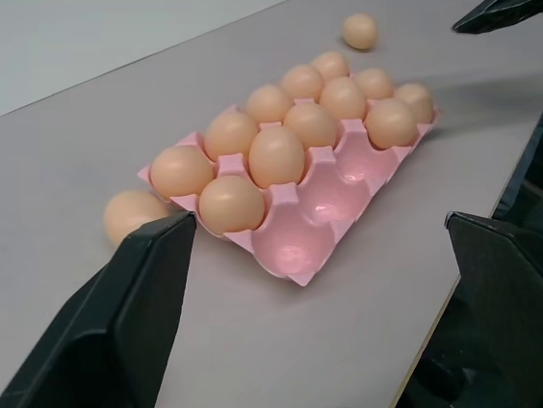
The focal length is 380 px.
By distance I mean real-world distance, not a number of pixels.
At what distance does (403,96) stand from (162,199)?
21.3 centimetres

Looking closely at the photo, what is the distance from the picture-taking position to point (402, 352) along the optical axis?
0.208 meters

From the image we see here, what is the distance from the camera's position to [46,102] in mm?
344

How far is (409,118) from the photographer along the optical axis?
28.0 centimetres

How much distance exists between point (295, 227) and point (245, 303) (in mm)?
56

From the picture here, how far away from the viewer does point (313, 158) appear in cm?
25.9

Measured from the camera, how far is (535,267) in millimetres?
67

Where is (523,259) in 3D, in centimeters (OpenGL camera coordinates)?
(4.8, -1.1, -7.0)

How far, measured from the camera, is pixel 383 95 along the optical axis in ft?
1.061

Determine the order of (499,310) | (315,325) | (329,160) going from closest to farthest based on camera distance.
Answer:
(499,310) < (315,325) < (329,160)

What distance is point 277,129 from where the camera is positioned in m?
0.257

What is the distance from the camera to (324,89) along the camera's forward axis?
308 mm

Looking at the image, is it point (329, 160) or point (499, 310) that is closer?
point (499, 310)

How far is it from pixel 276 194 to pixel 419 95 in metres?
0.166

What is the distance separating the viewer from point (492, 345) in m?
0.080

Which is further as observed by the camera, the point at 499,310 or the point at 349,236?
the point at 349,236

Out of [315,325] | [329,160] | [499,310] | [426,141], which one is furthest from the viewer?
[426,141]

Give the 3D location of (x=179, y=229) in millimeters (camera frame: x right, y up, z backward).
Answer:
(-21, -6, -87)

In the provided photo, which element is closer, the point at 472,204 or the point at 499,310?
the point at 499,310

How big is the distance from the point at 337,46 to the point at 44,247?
0.381 metres

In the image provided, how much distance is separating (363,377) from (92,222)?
0.195 m

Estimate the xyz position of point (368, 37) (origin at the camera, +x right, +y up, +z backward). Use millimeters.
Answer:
(114, 196, -441)

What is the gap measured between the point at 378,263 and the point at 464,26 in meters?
0.206
